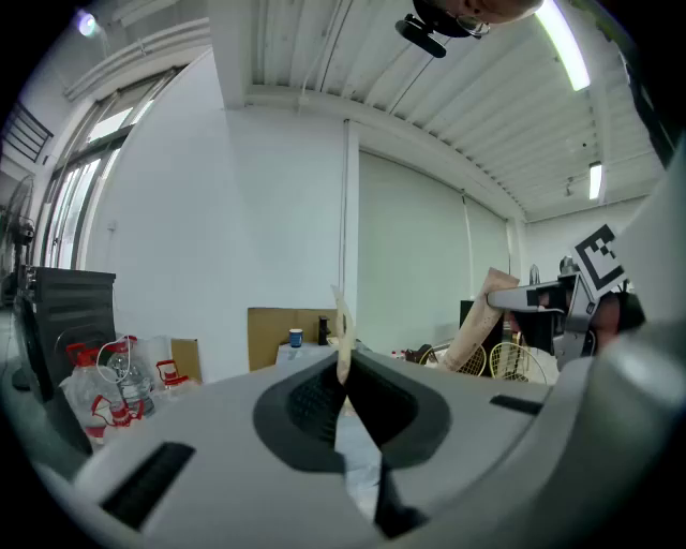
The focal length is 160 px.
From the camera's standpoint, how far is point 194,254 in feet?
2.666

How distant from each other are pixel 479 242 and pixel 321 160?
2.402m

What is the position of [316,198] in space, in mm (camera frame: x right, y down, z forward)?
(-196, -540, 1089)

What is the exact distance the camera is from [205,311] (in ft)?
2.680

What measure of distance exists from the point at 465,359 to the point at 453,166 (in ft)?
7.837

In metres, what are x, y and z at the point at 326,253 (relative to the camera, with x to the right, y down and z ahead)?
(-0.120, -0.140, 1.086)

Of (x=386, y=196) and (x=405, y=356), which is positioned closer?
(x=405, y=356)

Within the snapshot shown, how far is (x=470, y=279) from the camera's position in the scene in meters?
1.803

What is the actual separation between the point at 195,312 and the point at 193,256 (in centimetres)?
35.5

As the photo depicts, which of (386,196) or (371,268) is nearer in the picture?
(371,268)

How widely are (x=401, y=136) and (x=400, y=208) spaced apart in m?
0.795

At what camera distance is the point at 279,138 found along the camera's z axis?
101.9 centimetres

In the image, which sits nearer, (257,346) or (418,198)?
(257,346)

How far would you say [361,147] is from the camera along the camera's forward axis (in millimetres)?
1426

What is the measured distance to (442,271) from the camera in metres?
1.623

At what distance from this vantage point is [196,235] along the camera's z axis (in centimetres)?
82.1

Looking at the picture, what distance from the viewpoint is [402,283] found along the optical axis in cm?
143.0

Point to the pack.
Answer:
(343, 323)
